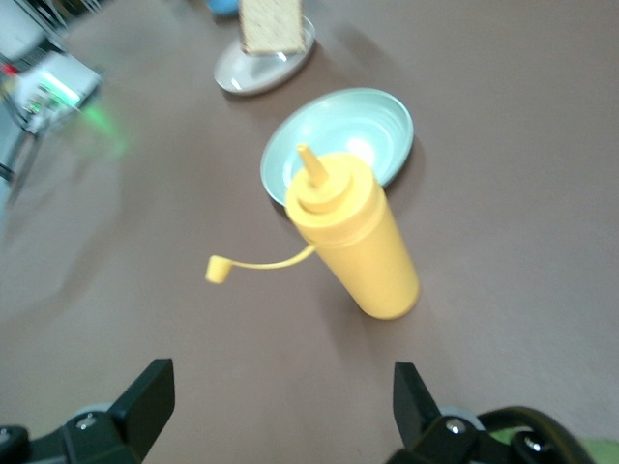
What's the depth of point (120, 82) in this frame, in mm?

Depth: 941 millimeters.

Pick the nearer of point (303, 146) and point (238, 78).

Should be point (303, 146).

What's the straight distance from point (120, 82) over to point (554, 80), in mm?

Around 946 millimeters, point to point.

Need depth of point (213, 232) from the camera. I need it in mm.

511 millimeters from the camera.

Report the depth value at point (554, 80). I need it in mm.

Looks like 414 millimeters.

the depth at point (98, 207), in mm?

Its depth is about 669 millimeters.

Could you work out the distance between point (303, 146) and point (98, 207), in mm?

roughly 589 millimeters

Checking: how far is point (182, 447) from my camera right now, in mm?

I'd say 366 millimeters.

